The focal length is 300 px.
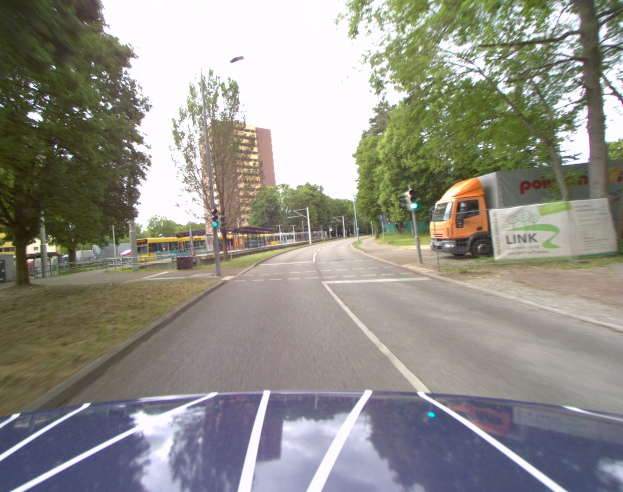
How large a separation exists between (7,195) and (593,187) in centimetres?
1670

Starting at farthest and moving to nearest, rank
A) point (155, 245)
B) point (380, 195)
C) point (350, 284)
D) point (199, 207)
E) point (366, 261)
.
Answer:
1. point (380, 195)
2. point (155, 245)
3. point (199, 207)
4. point (366, 261)
5. point (350, 284)

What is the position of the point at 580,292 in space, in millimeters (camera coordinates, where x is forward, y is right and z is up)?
(7117, 5408, -956)

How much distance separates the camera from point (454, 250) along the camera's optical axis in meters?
11.0

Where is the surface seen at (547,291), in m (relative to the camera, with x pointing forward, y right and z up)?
(7.54, 5.11, -1.00)

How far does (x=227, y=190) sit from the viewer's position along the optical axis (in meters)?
21.5

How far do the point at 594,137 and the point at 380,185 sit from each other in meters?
26.0

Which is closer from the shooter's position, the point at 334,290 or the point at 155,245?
the point at 334,290

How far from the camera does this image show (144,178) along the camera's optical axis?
43.8 feet

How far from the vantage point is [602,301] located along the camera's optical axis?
21.4 ft

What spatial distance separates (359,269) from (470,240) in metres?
4.55

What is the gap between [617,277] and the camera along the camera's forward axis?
794 cm

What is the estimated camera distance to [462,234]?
13.4m

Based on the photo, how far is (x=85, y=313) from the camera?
609 centimetres

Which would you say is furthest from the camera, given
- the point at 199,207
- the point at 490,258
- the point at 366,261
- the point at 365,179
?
the point at 365,179

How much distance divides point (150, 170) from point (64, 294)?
23.0 ft

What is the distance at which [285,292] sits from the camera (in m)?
8.83

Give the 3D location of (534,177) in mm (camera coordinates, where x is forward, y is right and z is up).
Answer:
(13023, 8415, 2682)

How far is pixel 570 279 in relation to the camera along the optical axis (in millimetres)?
8130

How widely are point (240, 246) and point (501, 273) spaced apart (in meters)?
36.4

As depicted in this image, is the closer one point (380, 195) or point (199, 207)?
point (199, 207)

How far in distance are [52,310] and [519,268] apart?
13.4 metres
